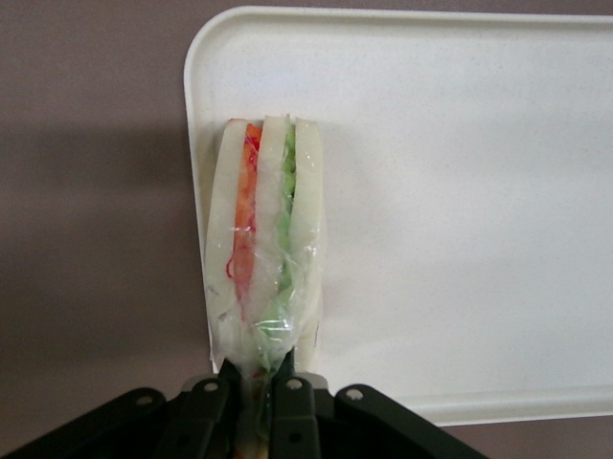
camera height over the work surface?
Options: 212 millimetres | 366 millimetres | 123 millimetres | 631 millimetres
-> 212 millimetres
